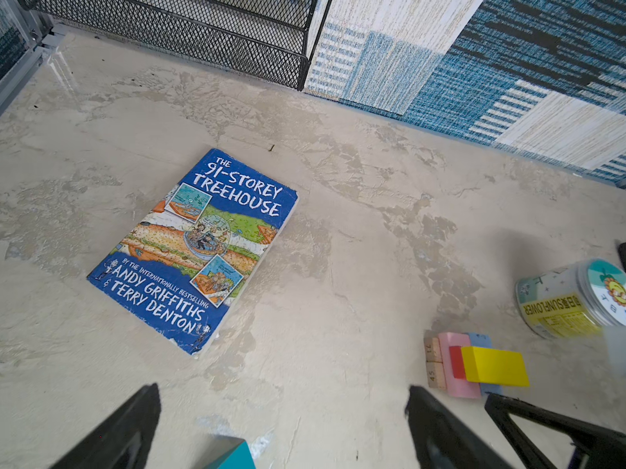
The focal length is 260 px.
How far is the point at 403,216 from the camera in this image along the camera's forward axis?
0.41 meters

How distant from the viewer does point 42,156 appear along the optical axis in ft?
0.90

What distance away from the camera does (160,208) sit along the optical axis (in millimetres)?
271

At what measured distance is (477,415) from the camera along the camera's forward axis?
32.7 centimetres

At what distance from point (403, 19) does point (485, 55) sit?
5.91 inches

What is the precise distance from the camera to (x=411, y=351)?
13.00 inches

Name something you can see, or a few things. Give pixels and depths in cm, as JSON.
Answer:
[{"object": "red slab", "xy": [456, 362], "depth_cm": 30.2}]

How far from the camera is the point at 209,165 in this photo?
12.21 inches

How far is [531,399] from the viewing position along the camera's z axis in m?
0.36

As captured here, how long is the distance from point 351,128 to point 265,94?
0.509 feet

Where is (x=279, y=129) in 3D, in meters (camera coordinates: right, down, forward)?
(-0.056, -0.155, 0.405)

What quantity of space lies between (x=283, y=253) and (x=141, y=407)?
250 mm

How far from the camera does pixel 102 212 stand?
0.27 meters

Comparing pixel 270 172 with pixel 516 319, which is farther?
pixel 516 319

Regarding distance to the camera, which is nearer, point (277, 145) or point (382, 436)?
point (382, 436)

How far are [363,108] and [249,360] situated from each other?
45.6cm

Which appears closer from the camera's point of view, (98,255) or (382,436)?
(98,255)

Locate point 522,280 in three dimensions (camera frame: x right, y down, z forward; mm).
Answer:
(303, 61, 424)
